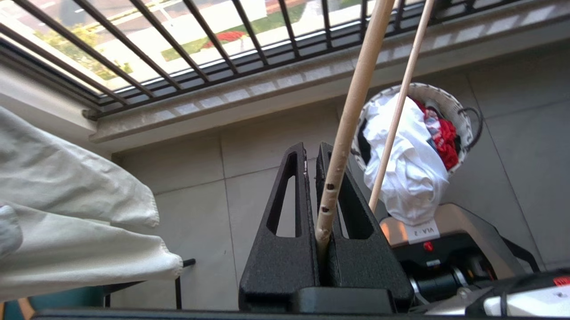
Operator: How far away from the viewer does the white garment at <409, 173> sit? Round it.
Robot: Roughly 0.93 m
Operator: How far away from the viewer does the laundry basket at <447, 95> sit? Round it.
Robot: Roughly 1.00 m
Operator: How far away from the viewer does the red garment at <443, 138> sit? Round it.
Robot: Roughly 0.96 m
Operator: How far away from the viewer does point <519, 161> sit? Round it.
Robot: Roughly 1.21 m
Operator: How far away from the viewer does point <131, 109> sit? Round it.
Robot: Roughly 1.33 m
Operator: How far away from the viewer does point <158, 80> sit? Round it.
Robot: Roughly 1.27 m
